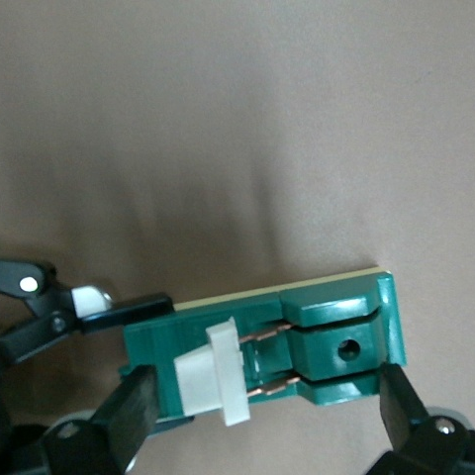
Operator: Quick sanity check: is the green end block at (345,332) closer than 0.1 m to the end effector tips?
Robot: Yes
